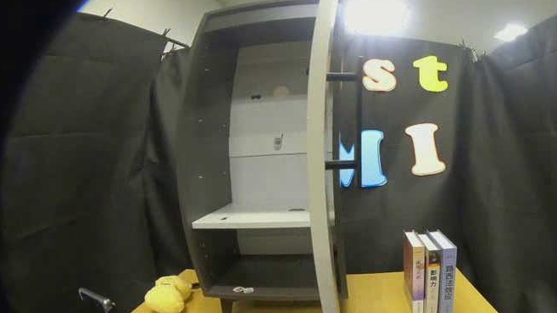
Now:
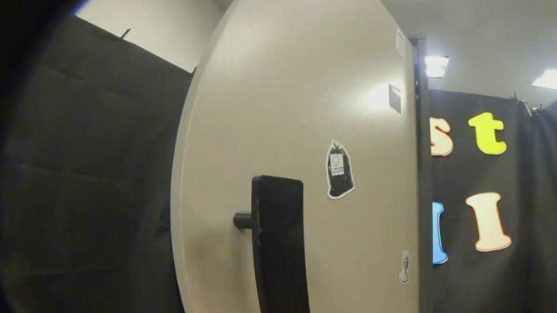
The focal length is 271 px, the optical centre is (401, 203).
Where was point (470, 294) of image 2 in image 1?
[406, 214]
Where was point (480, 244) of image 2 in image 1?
[416, 168]
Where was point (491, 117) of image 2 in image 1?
[435, 60]
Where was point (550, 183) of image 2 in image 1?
[486, 118]
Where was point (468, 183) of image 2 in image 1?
[408, 115]
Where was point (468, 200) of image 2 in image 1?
[407, 130]
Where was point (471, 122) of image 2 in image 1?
[416, 63]
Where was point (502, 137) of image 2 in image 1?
[444, 77]
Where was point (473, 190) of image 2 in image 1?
[412, 121]
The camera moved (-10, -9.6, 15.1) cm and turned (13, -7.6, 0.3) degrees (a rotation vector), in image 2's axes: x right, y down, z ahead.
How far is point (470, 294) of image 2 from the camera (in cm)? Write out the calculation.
Same point in image 1: (406, 214)
Lens distortion: too large to triangulate
Depth ≈ 106.0 cm
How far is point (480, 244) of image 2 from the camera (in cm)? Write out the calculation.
Same point in image 1: (416, 168)
Lens distortion: too large to triangulate
Depth ≈ 112.4 cm
